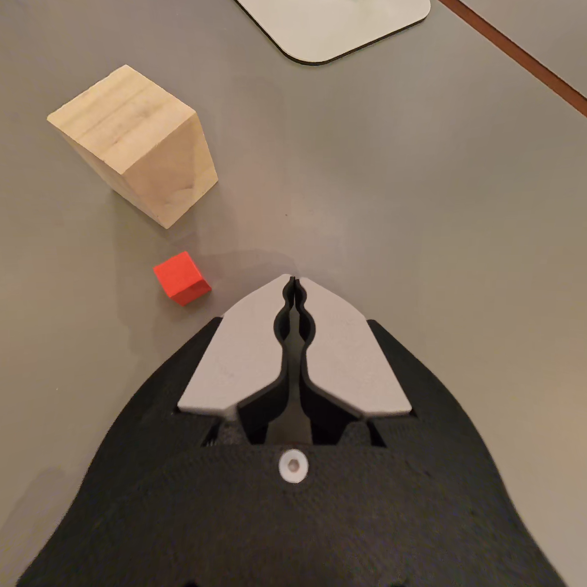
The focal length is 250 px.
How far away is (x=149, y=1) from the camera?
220 mm

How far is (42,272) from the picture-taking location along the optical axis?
149mm

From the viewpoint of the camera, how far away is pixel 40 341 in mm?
138

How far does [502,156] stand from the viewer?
0.651 feet

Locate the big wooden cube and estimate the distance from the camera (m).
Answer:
(136,143), 0.118 m

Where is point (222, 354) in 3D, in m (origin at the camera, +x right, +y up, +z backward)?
(-0.023, -0.020, -0.080)

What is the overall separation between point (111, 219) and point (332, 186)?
152 millimetres

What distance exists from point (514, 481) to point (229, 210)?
0.759ft

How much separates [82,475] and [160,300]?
0.306 feet

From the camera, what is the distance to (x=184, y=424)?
6.1cm

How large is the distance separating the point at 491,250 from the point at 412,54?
196mm

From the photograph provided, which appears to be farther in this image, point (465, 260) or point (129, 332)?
point (465, 260)

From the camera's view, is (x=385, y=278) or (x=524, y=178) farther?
(x=524, y=178)

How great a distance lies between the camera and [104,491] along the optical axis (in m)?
0.050

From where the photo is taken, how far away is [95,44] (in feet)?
0.662

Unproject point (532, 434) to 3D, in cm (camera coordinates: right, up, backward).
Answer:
(13.7, -8.1, -14.2)

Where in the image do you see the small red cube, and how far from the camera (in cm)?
(181,282), 13.2 cm

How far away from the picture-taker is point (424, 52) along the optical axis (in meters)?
0.226

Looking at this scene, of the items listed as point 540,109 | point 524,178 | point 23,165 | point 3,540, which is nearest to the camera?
point 3,540
